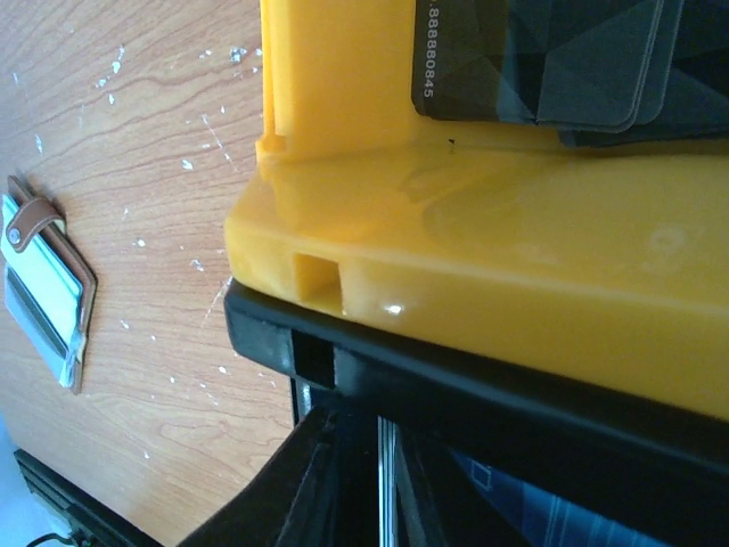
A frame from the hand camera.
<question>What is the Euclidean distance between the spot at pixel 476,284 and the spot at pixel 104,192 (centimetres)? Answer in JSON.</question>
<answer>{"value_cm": 25.2}</answer>
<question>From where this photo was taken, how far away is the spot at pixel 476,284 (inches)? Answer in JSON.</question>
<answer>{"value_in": 1.9}</answer>
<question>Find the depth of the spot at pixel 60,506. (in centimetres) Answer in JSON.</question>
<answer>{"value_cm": 55.7}</answer>
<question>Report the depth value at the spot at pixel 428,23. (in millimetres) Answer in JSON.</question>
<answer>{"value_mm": 106}</answer>
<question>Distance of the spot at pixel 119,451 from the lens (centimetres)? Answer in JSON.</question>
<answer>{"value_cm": 36.6}</answer>
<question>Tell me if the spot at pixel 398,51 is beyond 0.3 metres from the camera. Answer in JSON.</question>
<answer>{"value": false}</answer>
